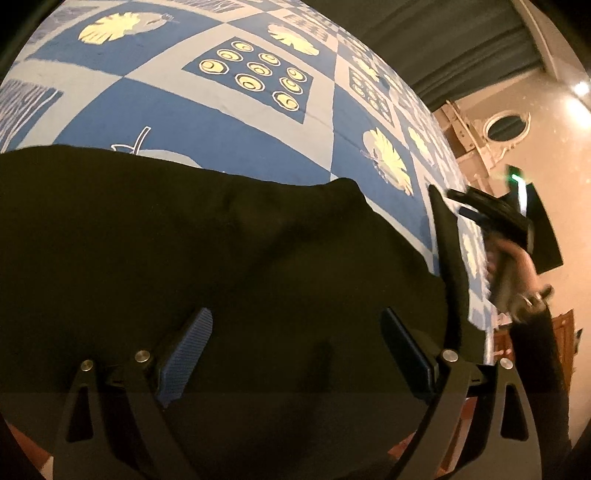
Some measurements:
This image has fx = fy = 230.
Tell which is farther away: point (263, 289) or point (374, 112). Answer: point (374, 112)
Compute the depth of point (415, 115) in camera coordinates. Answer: 696 millimetres
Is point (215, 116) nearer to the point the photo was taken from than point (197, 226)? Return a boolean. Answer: false
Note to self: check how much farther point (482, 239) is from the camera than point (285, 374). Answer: 675 millimetres
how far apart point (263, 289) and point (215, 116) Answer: 142 millimetres
